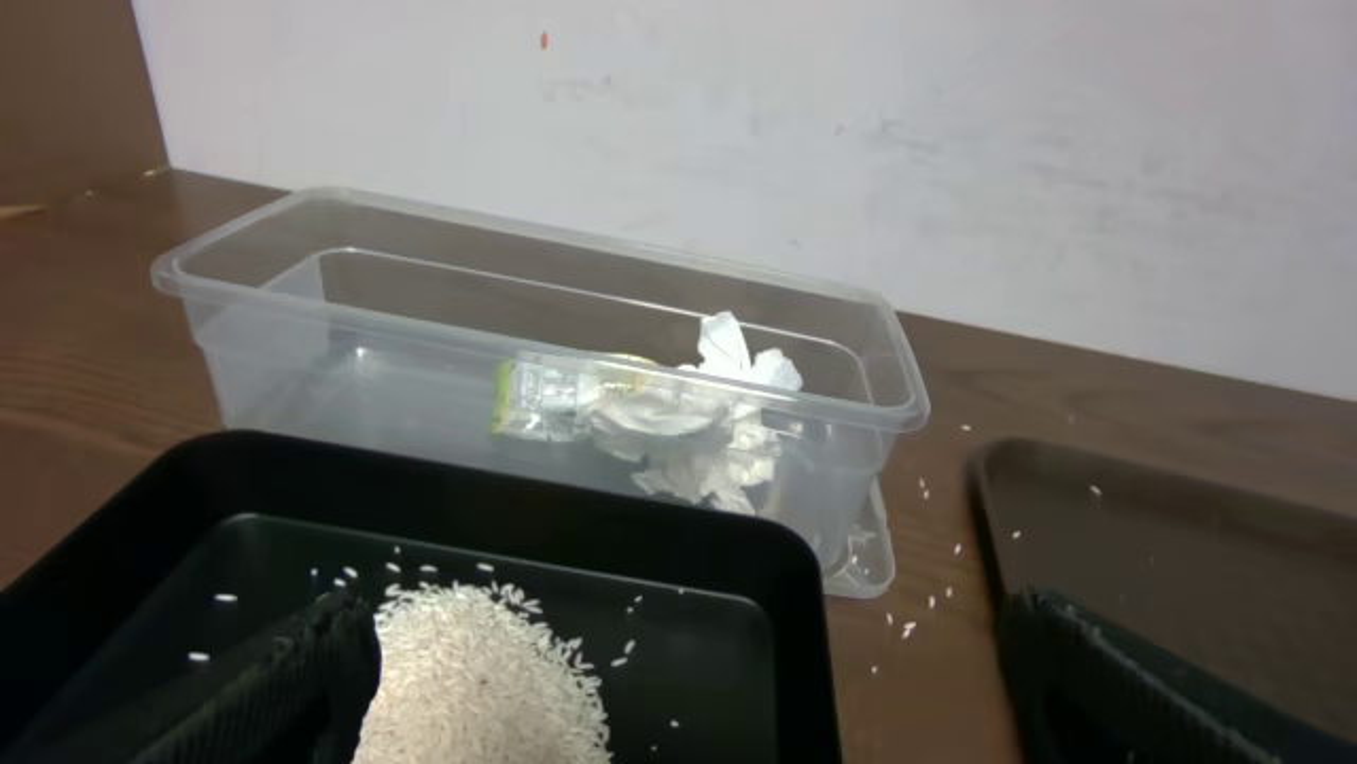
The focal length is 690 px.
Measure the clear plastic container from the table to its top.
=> 10.8 cm
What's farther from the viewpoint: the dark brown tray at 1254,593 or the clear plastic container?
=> the dark brown tray
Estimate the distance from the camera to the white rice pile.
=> 25.4 cm
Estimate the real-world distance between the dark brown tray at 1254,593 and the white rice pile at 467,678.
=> 40.1 cm
